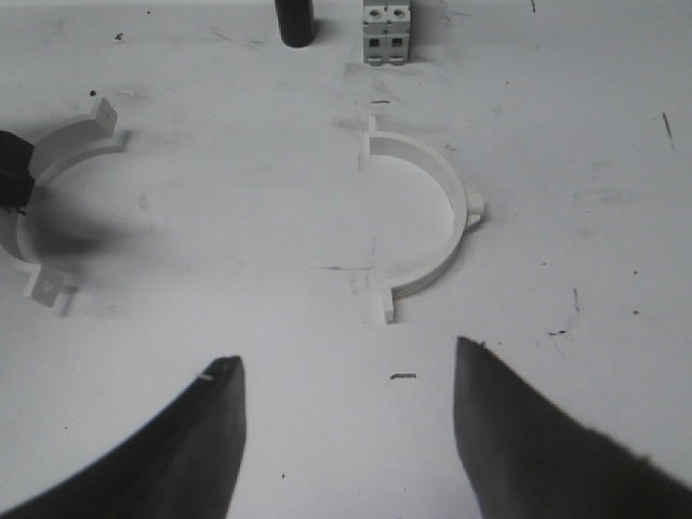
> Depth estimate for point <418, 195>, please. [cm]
37.9cm
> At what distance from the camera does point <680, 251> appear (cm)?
34.7cm
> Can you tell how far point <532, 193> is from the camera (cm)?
37.4cm
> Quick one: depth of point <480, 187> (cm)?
37.9cm
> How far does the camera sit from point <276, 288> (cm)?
35.1cm
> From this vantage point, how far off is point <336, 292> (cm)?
34.8cm
